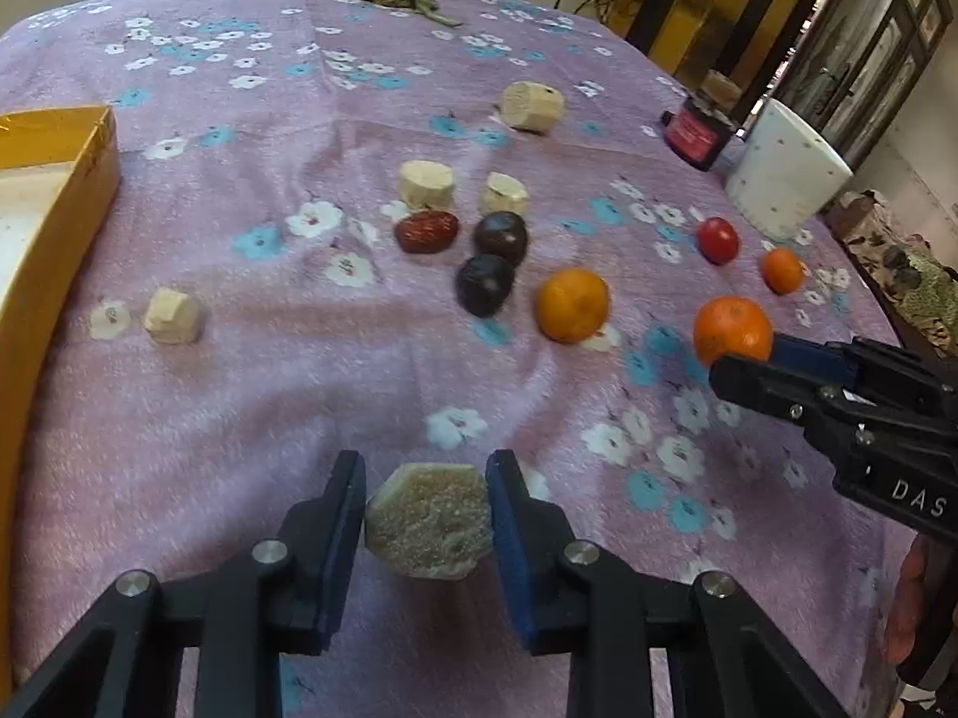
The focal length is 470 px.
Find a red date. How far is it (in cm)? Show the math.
Position in the image: (427, 231)
Endpoints: (393, 232), (460, 232)
Size in the image = 460 - 393 = 67 px
True size ~ 3.0 cm
Depth = focal length * true size / size in the image = 470 * 3.0 / 67 = 21.0 cm
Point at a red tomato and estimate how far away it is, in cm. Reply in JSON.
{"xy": [717, 239], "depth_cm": 25.3}
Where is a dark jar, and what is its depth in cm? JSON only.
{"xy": [693, 133], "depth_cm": 33.4}
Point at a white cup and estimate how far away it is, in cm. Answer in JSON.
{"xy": [785, 181], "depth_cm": 27.7}
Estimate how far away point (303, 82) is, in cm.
27.7
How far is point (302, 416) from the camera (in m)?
0.15
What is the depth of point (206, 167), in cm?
20.9
